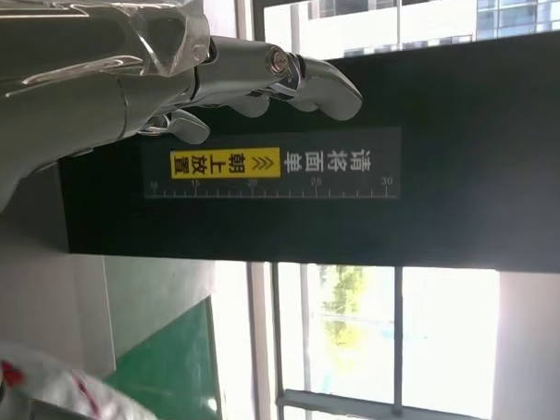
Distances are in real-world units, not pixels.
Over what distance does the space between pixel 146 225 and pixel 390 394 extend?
2575 millimetres

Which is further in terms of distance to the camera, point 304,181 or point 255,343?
point 255,343

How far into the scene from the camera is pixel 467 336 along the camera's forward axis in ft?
7.54

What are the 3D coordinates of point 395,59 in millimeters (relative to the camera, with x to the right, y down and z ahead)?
(73, -95, 256)

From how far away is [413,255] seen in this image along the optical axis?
27.8 centimetres

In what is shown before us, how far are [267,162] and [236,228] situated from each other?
0.189 feet

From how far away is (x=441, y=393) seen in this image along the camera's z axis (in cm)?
239.7

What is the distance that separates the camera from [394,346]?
2.44 metres

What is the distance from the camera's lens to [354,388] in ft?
8.45

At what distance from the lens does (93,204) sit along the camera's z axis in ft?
1.13

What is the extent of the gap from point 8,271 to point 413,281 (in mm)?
2321

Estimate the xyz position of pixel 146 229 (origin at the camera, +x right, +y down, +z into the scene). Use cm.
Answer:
(-11.4, 1.7, 33.3)

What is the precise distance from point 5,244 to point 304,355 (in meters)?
2.58

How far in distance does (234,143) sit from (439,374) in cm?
251.5

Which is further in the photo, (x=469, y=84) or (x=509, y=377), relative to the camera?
(x=509, y=377)

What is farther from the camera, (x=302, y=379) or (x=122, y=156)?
(x=302, y=379)

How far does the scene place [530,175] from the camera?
24.7 centimetres

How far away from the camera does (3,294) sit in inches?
11.35

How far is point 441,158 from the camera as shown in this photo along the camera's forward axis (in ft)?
0.85

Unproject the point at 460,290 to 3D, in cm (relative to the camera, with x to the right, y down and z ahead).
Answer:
(100.5, 44.8, 227.9)

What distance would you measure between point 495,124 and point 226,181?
18.4 centimetres
